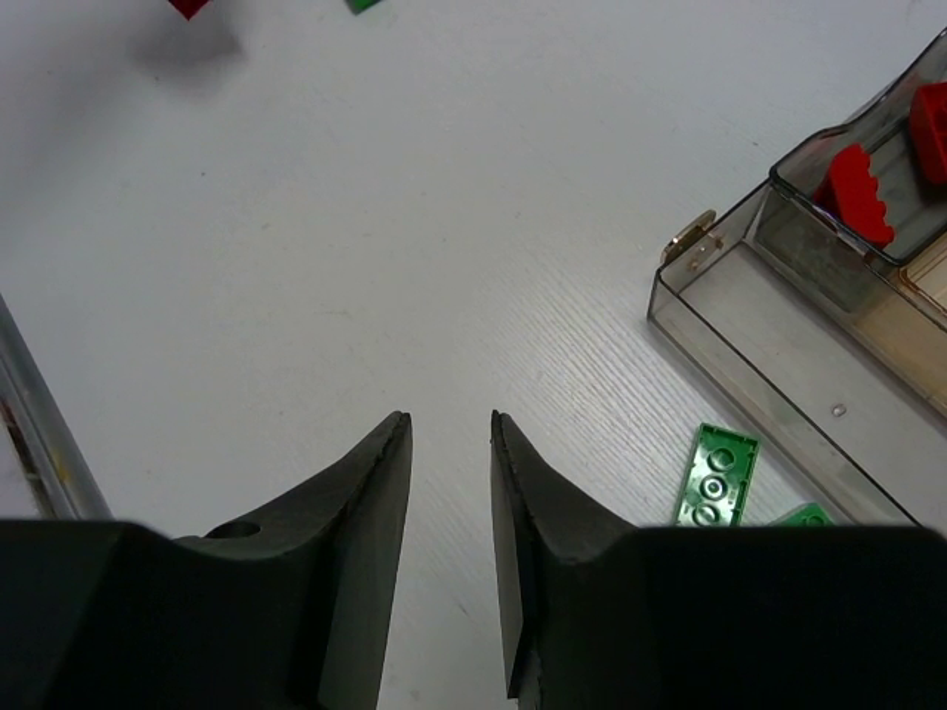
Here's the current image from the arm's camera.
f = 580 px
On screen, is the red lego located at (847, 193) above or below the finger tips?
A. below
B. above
B

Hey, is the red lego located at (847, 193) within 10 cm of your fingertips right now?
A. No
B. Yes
A

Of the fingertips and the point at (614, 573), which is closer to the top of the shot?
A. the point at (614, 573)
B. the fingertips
B

